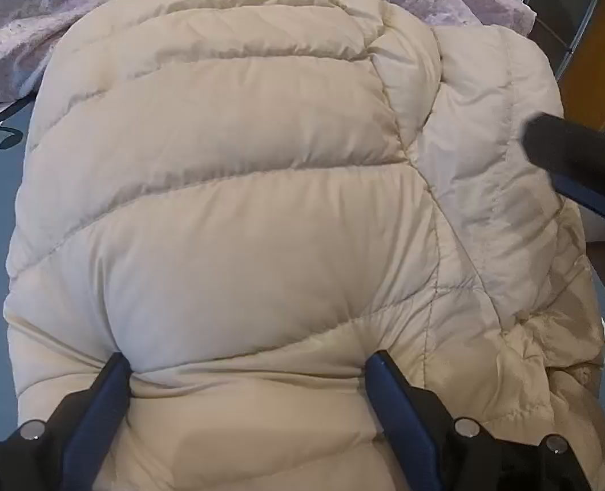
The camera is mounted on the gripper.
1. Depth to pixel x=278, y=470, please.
Approx. 8.1 cm
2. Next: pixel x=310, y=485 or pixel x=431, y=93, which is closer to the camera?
Pixel x=310, y=485
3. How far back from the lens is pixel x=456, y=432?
Approx. 7.0 cm
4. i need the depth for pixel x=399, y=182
Approx. 12.0 cm
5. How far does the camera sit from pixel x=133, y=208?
Approx. 8.9 cm
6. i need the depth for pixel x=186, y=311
Approx. 8.7 cm
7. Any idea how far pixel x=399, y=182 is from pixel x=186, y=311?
Approx. 8.3 cm
